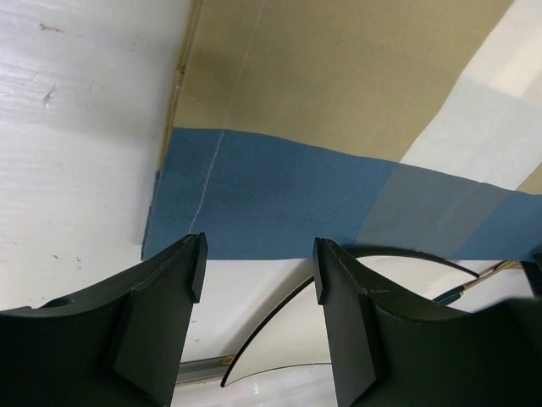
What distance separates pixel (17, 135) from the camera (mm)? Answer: 134 mm
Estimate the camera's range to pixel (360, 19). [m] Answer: 0.141 m
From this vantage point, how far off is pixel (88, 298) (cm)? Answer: 7.8 cm
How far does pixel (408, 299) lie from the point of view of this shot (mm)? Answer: 79 mm
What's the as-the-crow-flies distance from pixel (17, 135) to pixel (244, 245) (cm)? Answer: 13.4 cm
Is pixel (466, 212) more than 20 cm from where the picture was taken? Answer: yes
